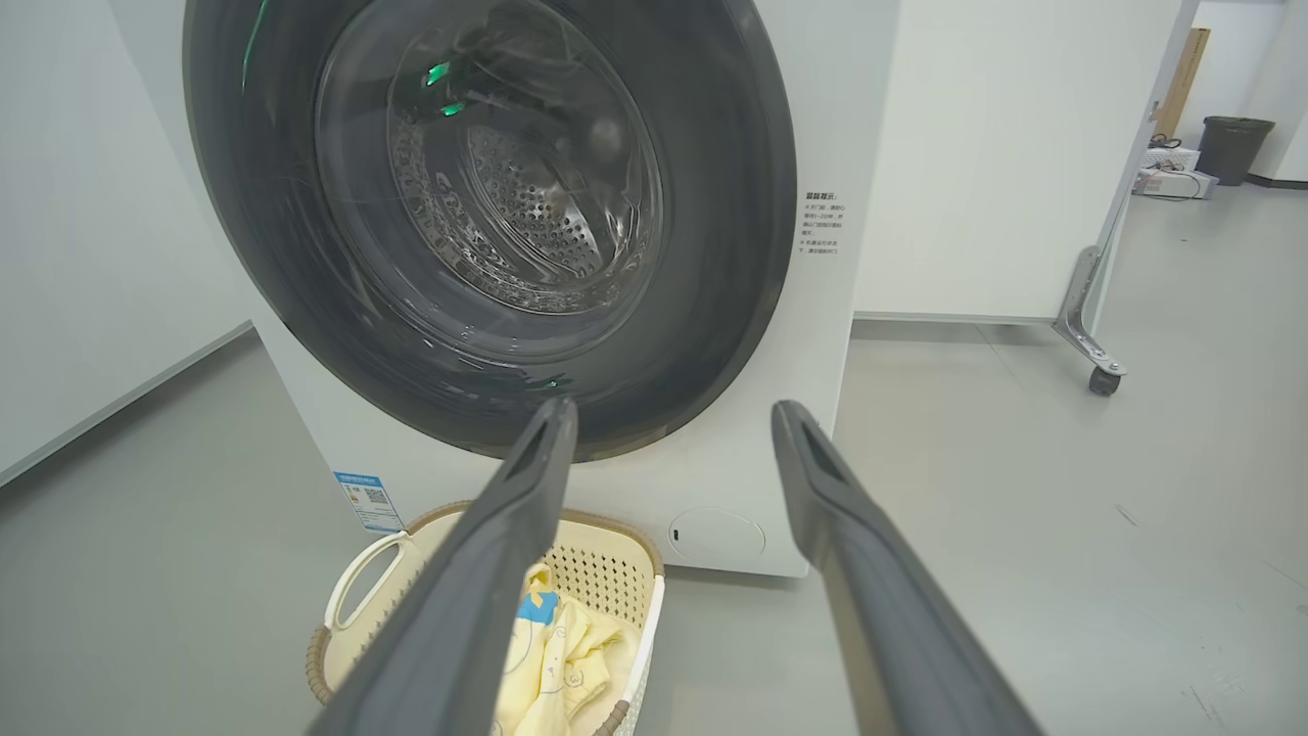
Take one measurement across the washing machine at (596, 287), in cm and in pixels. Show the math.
Actual size ≈ 47.7 cm
Opposite edges: (255, 287), (853, 287)
Size in pixels = 853 - 255 = 598 px
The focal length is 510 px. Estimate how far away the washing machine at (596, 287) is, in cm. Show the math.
Distance from the camera = focal length · actual size / size in pixels = 510 · 47.7 / 598 = 40.7 cm
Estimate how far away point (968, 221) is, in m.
0.889
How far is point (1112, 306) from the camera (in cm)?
115.7
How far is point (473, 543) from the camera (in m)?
0.070
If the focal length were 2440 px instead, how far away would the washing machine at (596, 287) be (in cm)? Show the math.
Distance from the camera = focal length · actual size / size in pixels = 2440 · 47.7 / 598 = 194.6 cm
